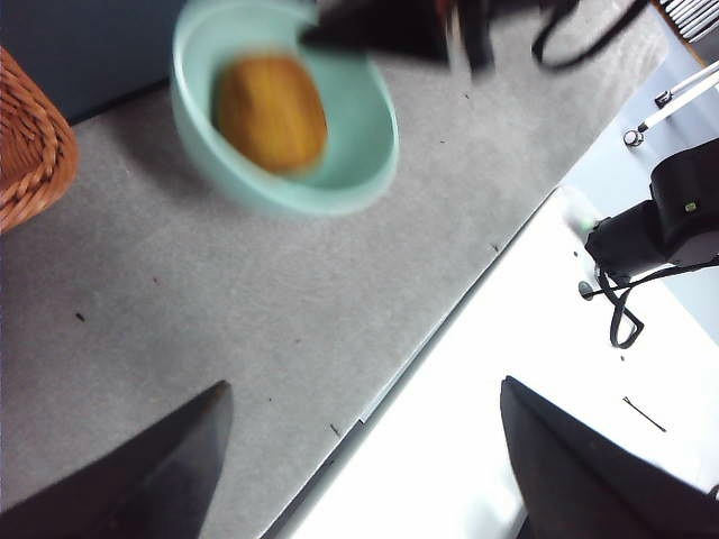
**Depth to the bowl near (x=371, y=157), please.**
33.2cm.

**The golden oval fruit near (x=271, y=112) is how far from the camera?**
29.8cm.

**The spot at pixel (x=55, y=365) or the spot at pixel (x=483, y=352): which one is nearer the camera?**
The spot at pixel (x=55, y=365).

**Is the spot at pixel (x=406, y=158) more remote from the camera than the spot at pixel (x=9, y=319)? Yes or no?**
Yes.

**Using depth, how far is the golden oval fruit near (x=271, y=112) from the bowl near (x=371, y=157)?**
7.0cm.

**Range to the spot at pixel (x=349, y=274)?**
36.2cm.

